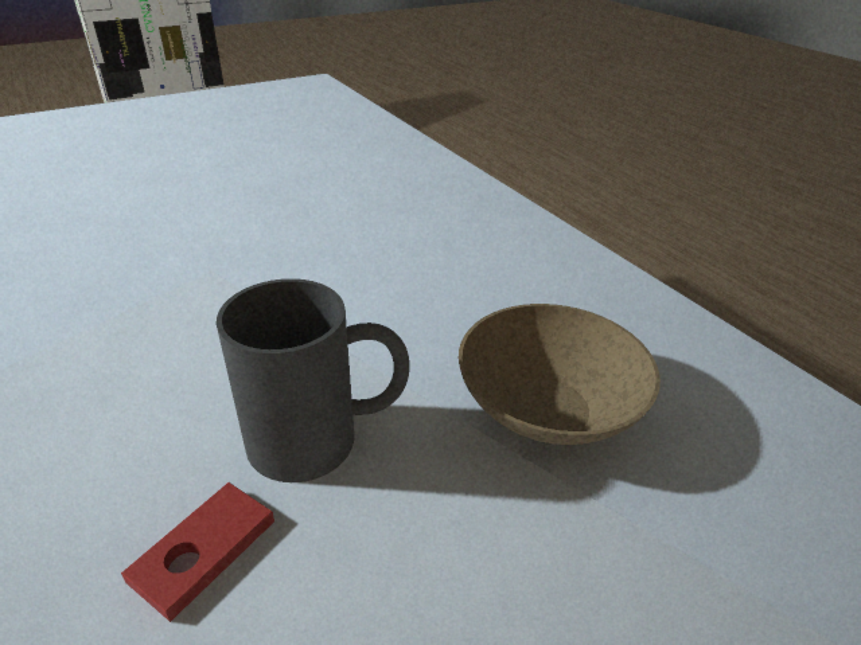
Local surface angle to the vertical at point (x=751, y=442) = 90°
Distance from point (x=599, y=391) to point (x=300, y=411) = 210 mm
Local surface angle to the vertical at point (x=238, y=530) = 89°
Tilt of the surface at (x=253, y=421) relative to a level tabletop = 90°
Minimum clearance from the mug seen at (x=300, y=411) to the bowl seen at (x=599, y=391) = 34 mm
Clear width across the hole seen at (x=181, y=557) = 18 mm
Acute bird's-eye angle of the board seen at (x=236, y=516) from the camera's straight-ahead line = 33°
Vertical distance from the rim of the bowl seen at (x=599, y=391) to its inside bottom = 42 mm
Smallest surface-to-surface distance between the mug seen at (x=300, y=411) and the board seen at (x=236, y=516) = 19 mm
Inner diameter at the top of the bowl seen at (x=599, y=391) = 124 mm
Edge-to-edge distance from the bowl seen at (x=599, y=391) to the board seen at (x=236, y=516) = 135 mm
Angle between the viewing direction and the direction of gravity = 53°
